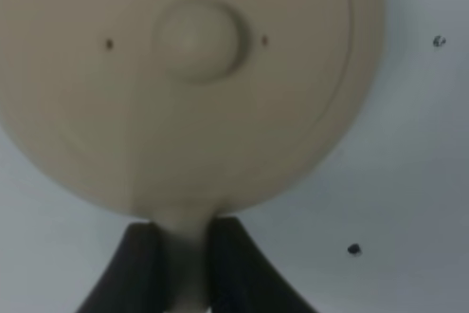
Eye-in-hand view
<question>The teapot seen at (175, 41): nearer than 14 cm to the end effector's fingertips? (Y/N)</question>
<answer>Y</answer>
